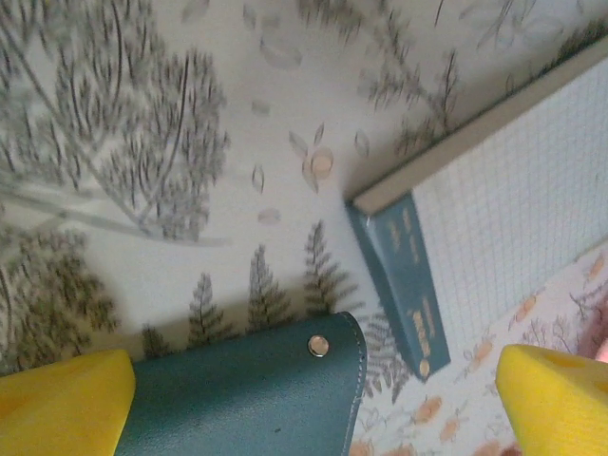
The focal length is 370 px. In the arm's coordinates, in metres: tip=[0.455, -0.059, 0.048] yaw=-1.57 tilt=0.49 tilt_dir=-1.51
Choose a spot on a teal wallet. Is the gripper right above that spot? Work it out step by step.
Teal wallet: pixel (248, 400)
Spot straight below the gripper: (267, 300)
Error right in the picture ≈ -0.014 m
Error up in the picture ≈ -0.018 m
Picture right, in the arm's axes = (cos(yaw), sin(yaw)) = (cos(-1.57), sin(-1.57)) = (0.001, -1.000)
Picture up, in the arm's axes = (-sin(yaw), cos(yaw)) = (1.000, 0.001)
Move = error right · picture right + error up · picture up = -0.014 · (0.001, -1.000) + (-0.018) · (1.000, 0.001) = (-0.018, 0.014) m
Target = tip + move = (0.455, -0.059) + (-0.018, 0.014) = (0.437, -0.045) m
Length of the move = √((-0.018)² + 0.014²) = 0.023 m
Lined up (within 0.02 m)? 0.023 ≥ 0.02, so no
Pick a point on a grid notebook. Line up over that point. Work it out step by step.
Grid notebook: pixel (513, 210)
Spot straight below the gripper: (267, 300)
Error right in the picture ≈ 0.094 m
Error up in the picture ≈ 0.018 m
Picture right, in the arm's axes = (cos(yaw), sin(yaw)) = (cos(-1.57), sin(-1.57)) = (0.001, -1.000)
Picture up, in the arm's axes = (-sin(yaw), cos(yaw)) = (1.000, 0.001)
Move = error right · picture right + error up · picture up = 0.094 · (0.001, -1.000) + 0.018 · (1.000, 0.001) = (0.018, -0.094) m
Target = tip + move = (0.455, -0.059) + (0.018, -0.094) = (0.473, -0.153) m
Length of the move = √(0.018² + (-0.094)²) = 0.096 m
Lined up before the move (within 0.02 m)? 0.096 ≥ 0.02, so no
